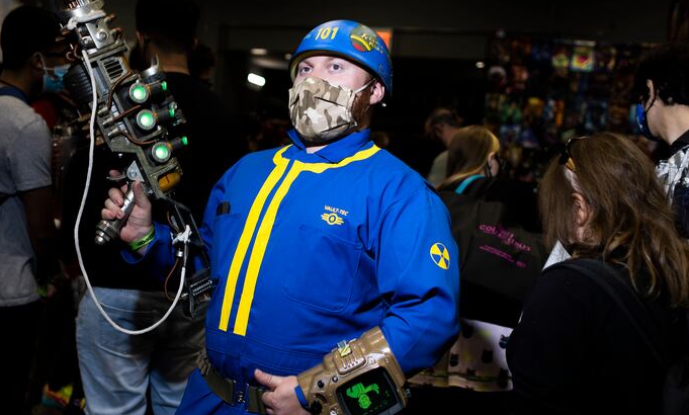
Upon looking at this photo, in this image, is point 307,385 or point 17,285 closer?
point 307,385

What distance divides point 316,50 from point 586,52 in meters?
5.91

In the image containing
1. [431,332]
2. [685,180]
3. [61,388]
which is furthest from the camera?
[61,388]

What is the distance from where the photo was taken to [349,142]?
1570 mm

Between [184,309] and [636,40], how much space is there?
25.4ft

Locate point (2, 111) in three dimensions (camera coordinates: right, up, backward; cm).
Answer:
(-124, 35, -222)

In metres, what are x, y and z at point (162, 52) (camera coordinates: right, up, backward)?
(-0.70, 0.60, -2.36)

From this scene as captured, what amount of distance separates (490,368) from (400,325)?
4.95ft

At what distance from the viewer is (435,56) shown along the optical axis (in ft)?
27.6

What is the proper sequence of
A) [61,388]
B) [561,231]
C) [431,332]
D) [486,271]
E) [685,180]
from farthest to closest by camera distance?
[61,388] > [486,271] > [685,180] > [561,231] > [431,332]

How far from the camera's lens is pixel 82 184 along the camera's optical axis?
2172 mm

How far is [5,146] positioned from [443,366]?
196cm

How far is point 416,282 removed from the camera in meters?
1.31

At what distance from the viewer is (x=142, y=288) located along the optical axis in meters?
2.12

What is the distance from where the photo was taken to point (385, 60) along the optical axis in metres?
1.66

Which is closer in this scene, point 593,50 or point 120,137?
point 120,137

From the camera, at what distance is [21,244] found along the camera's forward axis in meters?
2.34

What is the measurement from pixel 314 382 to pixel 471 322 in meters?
1.46

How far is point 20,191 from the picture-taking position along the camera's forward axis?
224 cm

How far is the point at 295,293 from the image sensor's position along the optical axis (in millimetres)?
1428

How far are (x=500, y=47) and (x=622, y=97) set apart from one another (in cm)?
141

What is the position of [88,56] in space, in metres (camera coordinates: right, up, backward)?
(-0.61, 0.36, -1.46)
